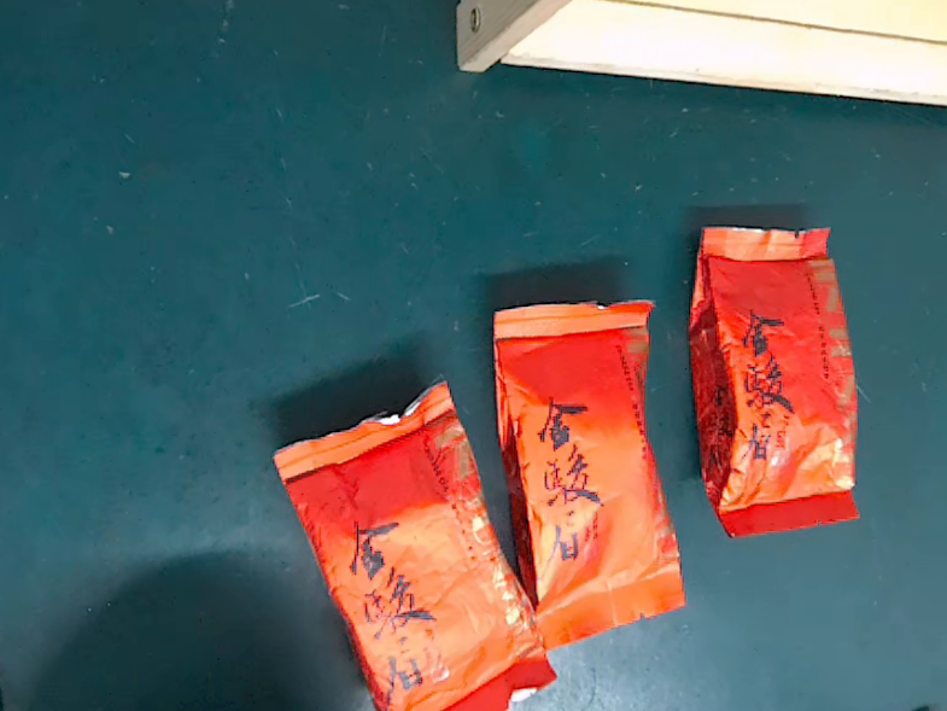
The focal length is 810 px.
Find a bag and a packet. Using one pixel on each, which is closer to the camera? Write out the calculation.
Bag: pixel (777, 407), depth ≈ 27.9 cm
Packet: pixel (383, 482), depth ≈ 23.7 cm
Comparison: 23.7 < 27.9
Closer to the camera: packet
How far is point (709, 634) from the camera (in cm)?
30.1
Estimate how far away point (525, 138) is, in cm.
27.2
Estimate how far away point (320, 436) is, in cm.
25.0
